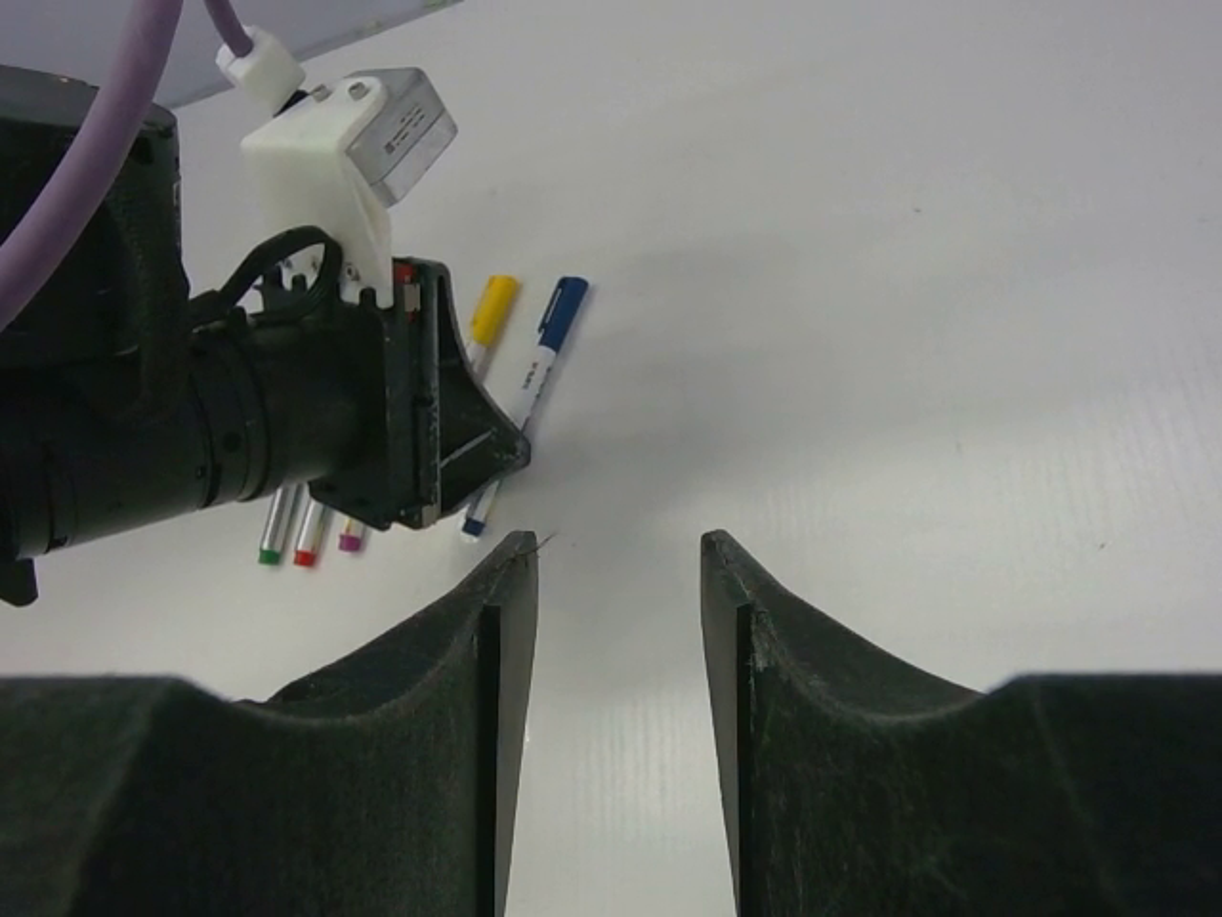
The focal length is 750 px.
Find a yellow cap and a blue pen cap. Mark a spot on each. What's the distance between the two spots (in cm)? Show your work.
Yellow cap: pixel (493, 306), depth ≈ 39.6 cm
Blue pen cap: pixel (569, 291), depth ≈ 38.1 cm
Gap in the image plane ≈ 4.2 cm
Depth gap = 39.6 - 38.1 = 1.5 cm
Total distance = sqrt(gap in the image plane^2 + depth gap^2) = sqrt(4.2^2 + 1.5^2) = 4.5 cm
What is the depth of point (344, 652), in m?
0.37
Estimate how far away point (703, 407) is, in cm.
34.2
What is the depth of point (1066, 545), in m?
0.27
